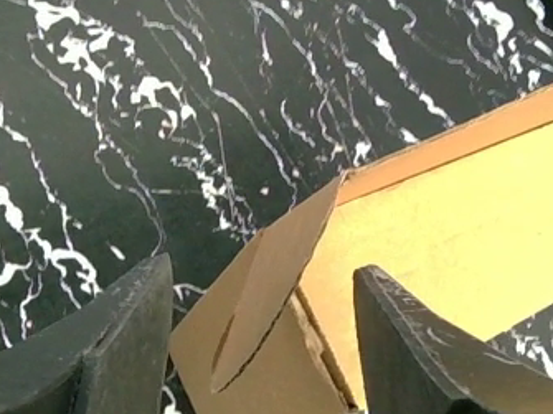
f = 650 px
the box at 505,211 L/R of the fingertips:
Right
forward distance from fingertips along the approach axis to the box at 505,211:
6.1 centimeters
